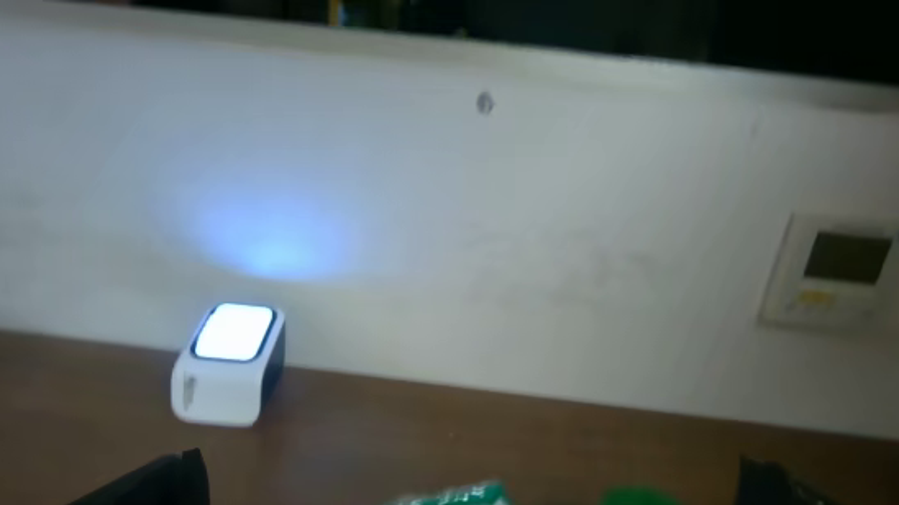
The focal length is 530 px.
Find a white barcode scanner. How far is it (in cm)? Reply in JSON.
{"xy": [227, 369], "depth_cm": 52.7}
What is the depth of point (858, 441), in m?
0.641
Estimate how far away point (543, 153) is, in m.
0.561
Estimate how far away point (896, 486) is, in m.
0.564
